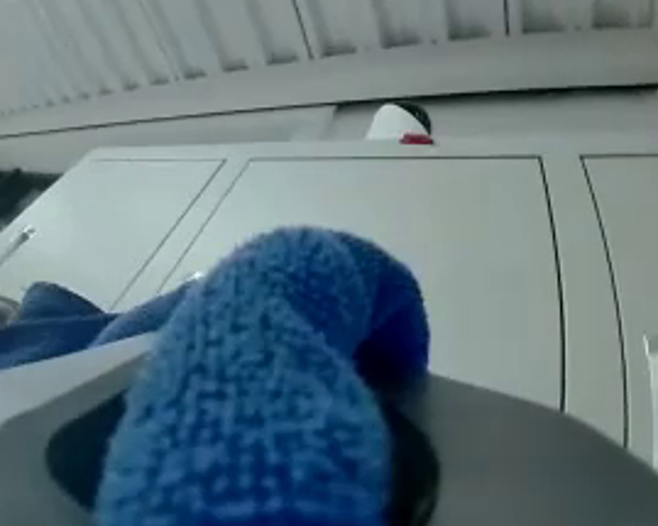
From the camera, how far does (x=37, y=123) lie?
6.510 ft

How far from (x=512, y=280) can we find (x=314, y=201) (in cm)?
15.5

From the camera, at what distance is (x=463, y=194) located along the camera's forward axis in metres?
0.272

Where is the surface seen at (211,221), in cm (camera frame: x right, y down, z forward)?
(-10.0, -3.3, 31.1)

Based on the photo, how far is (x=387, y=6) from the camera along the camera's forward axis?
1.100 m

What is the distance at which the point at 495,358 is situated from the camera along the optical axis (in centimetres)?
20.1

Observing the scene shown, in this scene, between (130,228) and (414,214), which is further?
(130,228)

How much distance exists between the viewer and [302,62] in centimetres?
134.2

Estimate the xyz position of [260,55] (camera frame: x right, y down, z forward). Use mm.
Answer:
(-255, -856, 1358)

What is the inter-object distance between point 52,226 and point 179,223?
19.1 centimetres

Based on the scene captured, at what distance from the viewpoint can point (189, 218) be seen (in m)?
0.319

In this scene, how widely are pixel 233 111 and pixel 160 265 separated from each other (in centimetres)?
128.3

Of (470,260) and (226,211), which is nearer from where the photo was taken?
(470,260)

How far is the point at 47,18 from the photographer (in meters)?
1.397

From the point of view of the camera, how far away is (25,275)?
308 mm

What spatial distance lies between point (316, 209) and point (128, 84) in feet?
6.521

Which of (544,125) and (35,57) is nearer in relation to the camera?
(544,125)

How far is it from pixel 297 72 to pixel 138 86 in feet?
3.334

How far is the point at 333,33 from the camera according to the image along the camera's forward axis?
3.990 ft

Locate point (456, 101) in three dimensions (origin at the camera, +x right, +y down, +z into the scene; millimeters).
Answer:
(444, -503, 1168)

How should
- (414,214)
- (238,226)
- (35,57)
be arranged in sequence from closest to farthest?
(414,214)
(238,226)
(35,57)

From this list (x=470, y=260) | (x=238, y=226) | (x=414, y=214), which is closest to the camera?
(x=470, y=260)

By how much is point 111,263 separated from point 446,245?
27.3 cm
